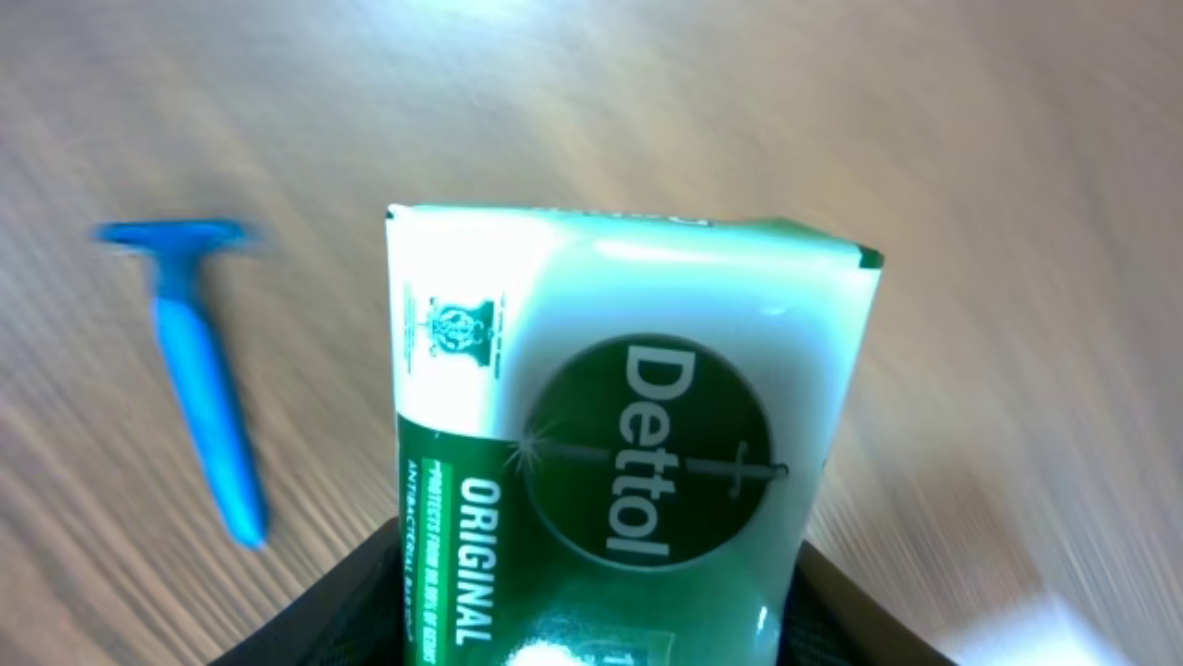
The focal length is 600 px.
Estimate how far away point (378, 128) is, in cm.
18.1
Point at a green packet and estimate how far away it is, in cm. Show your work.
Position in the image: (625, 348)
Opposite edges: (398, 435), (830, 435)
Span in pixels = 830 - 398 = 432 px
Physical span ≈ 4.6 cm
Depth = focal length * physical span / span in pixels = 600 * 4.6 / 432 = 6.4 cm
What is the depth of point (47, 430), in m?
0.205
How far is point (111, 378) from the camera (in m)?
0.200
